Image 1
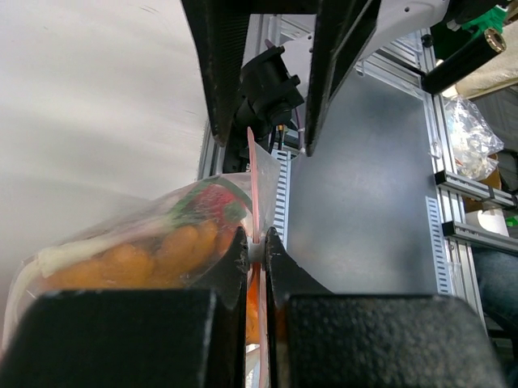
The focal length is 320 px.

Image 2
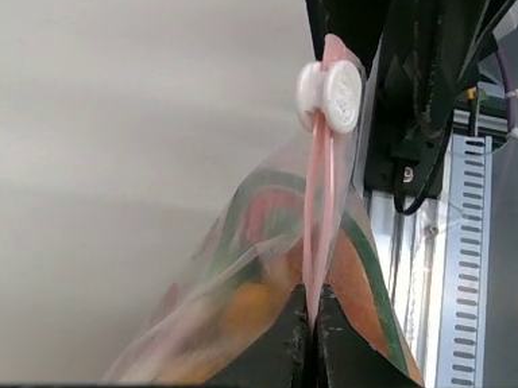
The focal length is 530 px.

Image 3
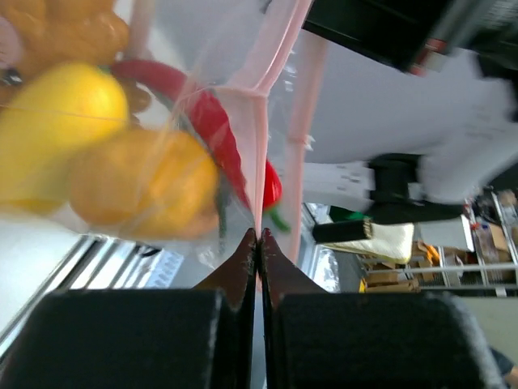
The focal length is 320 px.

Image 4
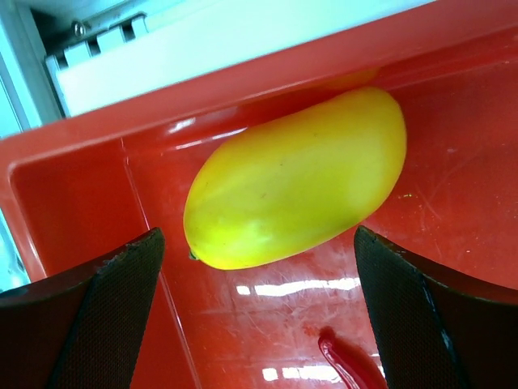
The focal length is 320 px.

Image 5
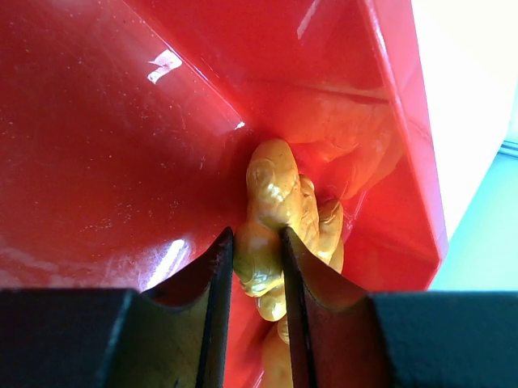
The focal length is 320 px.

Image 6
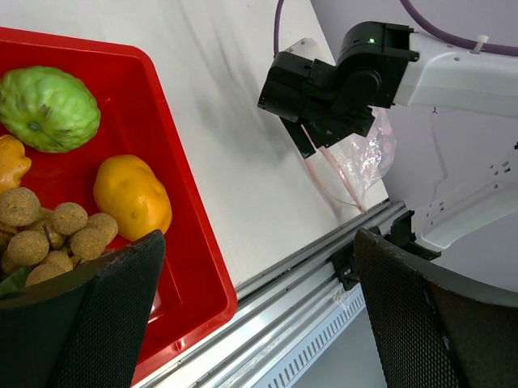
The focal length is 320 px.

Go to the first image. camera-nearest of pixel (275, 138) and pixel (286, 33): Pixel (275, 138).
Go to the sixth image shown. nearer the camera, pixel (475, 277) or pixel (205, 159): Pixel (205, 159).
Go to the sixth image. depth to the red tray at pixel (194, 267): 12.9 inches.
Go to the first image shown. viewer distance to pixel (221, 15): 5.8 inches.
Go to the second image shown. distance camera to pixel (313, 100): 4.7 inches.
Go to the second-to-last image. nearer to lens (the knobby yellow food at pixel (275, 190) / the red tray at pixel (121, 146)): The red tray.
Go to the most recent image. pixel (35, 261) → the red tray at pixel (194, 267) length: 5.7 inches.
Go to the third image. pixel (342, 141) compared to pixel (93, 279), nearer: Pixel (93, 279).
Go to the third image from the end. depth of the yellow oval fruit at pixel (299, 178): 5.1 inches.
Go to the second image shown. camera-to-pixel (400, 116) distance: 18.9 inches.
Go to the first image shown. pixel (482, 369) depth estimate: 1.2 inches.
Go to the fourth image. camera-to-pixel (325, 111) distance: 5.5 inches.
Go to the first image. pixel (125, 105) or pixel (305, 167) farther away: Pixel (305, 167).
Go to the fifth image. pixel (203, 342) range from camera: 2.8 inches.
